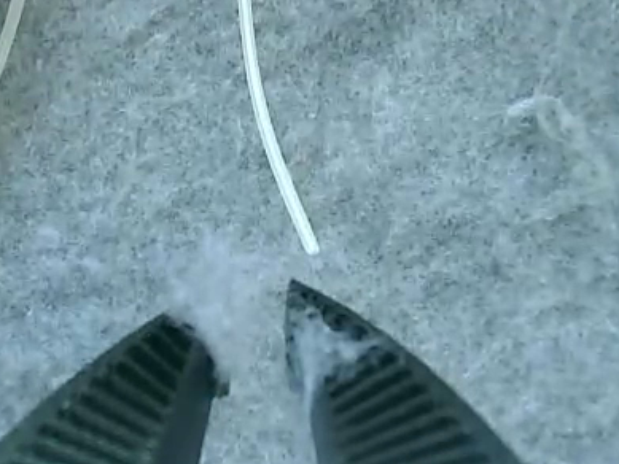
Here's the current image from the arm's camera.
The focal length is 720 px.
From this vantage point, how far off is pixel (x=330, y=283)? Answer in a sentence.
The z-distance from the camera to pixel (x=330, y=283) is 16.8 cm.
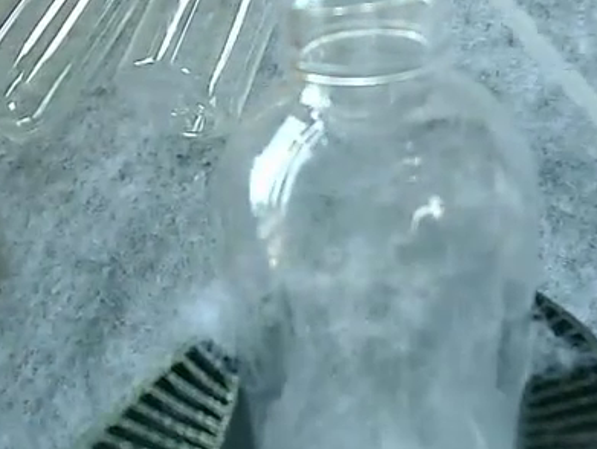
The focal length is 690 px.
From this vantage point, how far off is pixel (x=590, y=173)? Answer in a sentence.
The z-distance from the camera to pixel (x=590, y=173) is 18.4 cm.
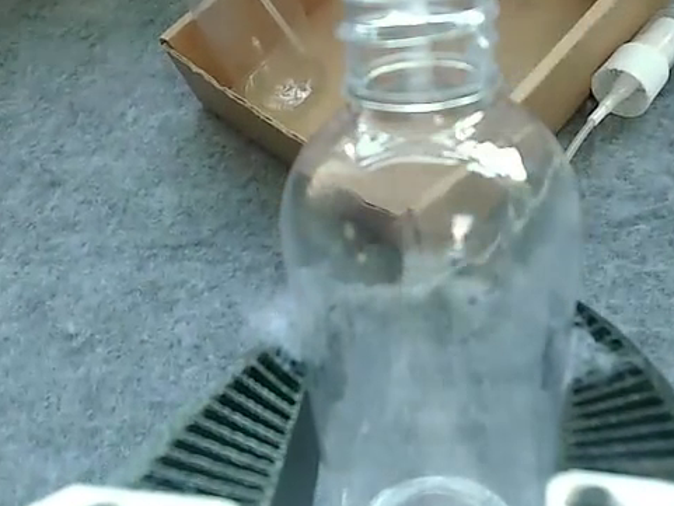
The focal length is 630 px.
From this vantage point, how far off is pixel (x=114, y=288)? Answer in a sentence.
The z-distance from the camera to pixel (x=114, y=288) is 26.5 cm.
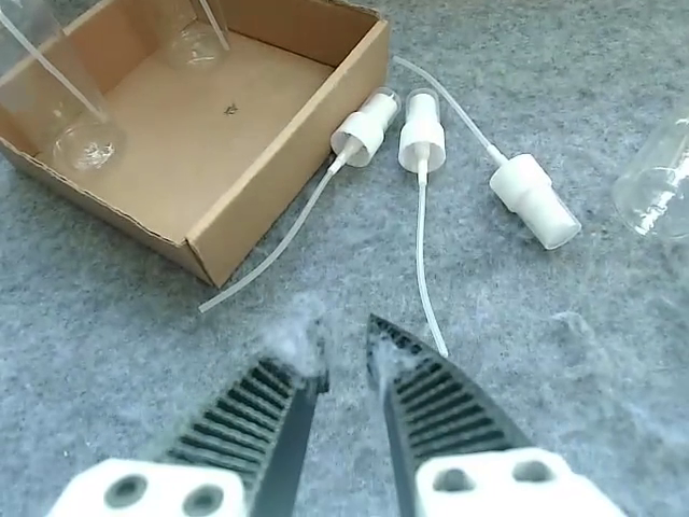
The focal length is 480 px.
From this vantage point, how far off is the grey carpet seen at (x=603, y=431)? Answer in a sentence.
The z-distance from the camera to the grey carpet seen at (x=603, y=431) is 18.1 cm.
